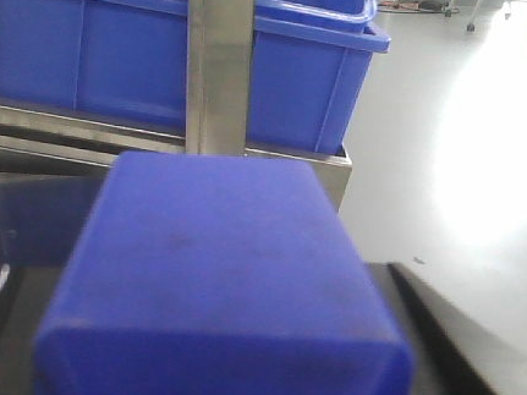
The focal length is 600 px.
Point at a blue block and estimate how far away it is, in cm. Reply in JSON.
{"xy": [219, 323], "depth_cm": 7.1}
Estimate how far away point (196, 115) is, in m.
0.622
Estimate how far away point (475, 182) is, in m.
2.146
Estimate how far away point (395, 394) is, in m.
0.069
